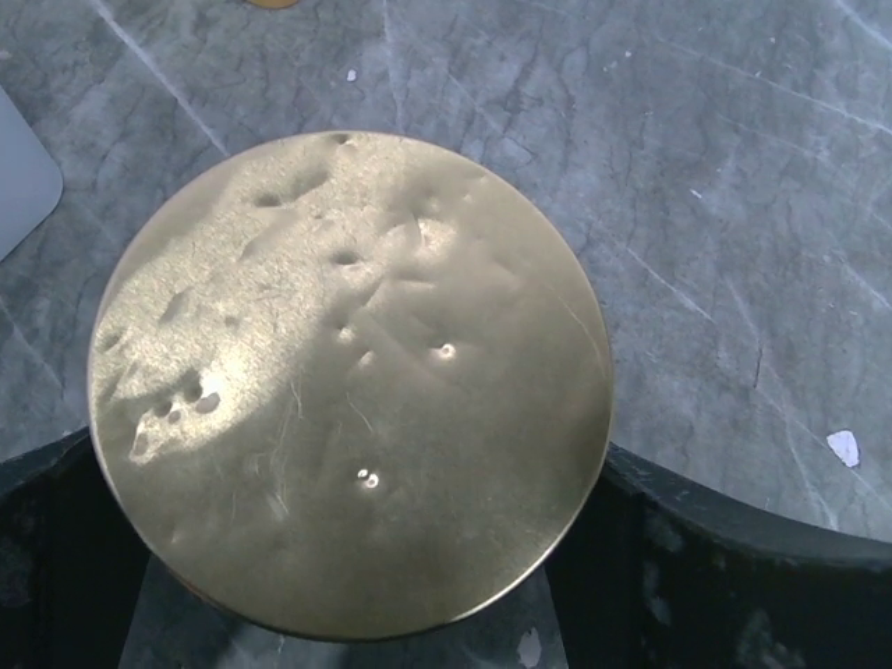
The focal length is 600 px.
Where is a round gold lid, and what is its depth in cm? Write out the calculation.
Position in the image: (350, 356)
Edge pixels: (89, 386), (612, 386)
Size in pixels = 612 - 89 = 523 px
Real size ≈ 8.0 cm
Distance = focal length · real size / size in pixels = 600 · 8.0 / 523 = 9.2 cm
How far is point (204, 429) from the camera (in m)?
0.09
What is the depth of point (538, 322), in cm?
9.5
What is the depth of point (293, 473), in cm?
8.6
